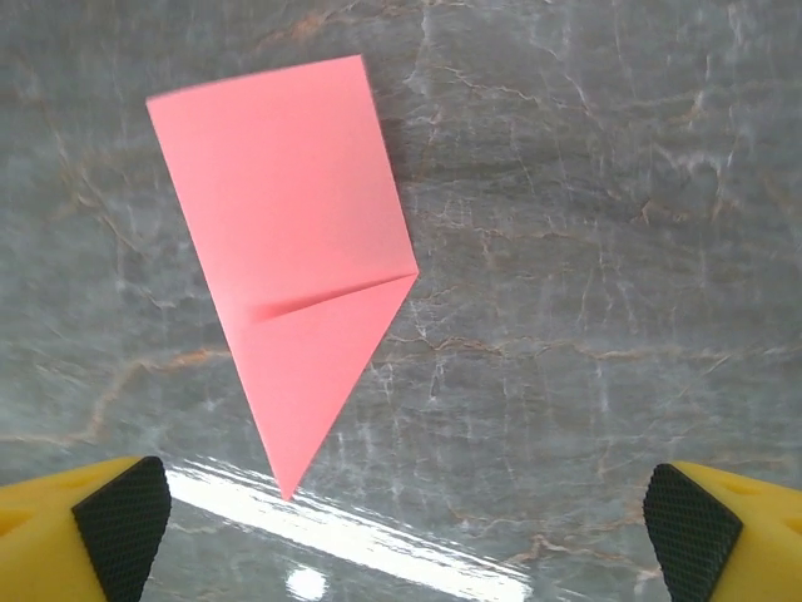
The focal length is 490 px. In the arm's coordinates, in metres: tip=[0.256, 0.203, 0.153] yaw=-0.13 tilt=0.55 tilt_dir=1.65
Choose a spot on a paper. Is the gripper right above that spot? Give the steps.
Paper: pixel (277, 156)
Where the gripper would land: (443, 395)
Gap right in the picture ≈ -0.069 m
Gap up in the picture ≈ 0.105 m
Picture right, in the arm's axes = (cos(yaw), sin(yaw)) = (cos(-0.13), sin(-0.13)) = (0.992, -0.130)
Picture up, in the arm's axes = (-sin(yaw), cos(yaw)) = (0.130, 0.992)
Move = gap right × picture right + gap up × picture up = -0.069 × (0.992, -0.130) + 0.105 × (0.130, 0.992) = (-0.055, 0.113) m
Target = tip + move = (0.256, 0.203) + (-0.055, 0.113) = (0.201, 0.316) m
Distance to move = √((-0.055)² + 0.113²) = 0.126 m
Lined up (within 0.02 m)? 0.126 ≥ 0.02, so no
